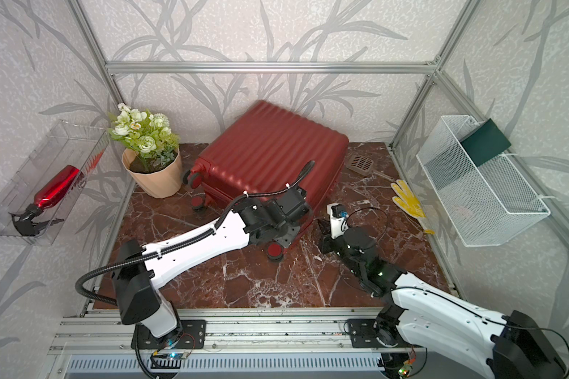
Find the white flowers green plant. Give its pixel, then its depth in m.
(156, 144), 0.871 m
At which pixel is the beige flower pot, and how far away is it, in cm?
(158, 175), 91.2 cm
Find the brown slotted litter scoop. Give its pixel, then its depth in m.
(361, 164), 1.128 m
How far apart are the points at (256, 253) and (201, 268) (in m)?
0.190
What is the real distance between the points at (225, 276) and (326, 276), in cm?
32.8
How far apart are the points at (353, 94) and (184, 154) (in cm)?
76.8
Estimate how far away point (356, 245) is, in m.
0.608
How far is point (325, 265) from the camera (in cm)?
88.1
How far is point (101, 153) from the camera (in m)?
0.775
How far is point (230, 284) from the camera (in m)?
0.844
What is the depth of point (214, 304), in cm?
80.6
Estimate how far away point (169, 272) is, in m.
0.433
